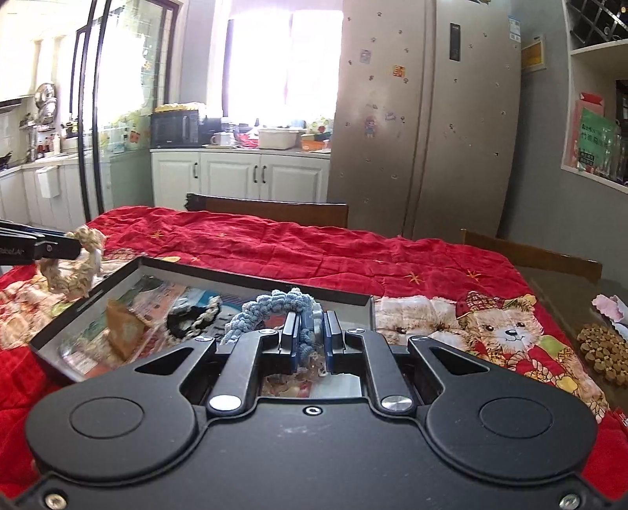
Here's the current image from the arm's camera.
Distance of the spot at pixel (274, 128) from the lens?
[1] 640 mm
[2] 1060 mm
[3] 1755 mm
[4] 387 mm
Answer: [3] 1755 mm
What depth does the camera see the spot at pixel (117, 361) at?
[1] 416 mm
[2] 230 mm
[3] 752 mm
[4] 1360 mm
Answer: [2] 230 mm
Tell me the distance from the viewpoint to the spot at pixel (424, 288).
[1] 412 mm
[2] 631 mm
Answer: [1] 412 mm
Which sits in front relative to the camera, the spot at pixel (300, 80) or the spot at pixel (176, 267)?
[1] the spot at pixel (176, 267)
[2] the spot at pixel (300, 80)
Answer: [1] the spot at pixel (176, 267)
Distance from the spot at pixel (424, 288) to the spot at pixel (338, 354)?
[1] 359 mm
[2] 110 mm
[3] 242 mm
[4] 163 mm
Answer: [1] 359 mm
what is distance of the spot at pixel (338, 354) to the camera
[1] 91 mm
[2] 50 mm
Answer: [1] 91 mm
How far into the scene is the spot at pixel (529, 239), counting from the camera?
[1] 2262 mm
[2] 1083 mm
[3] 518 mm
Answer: [2] 1083 mm
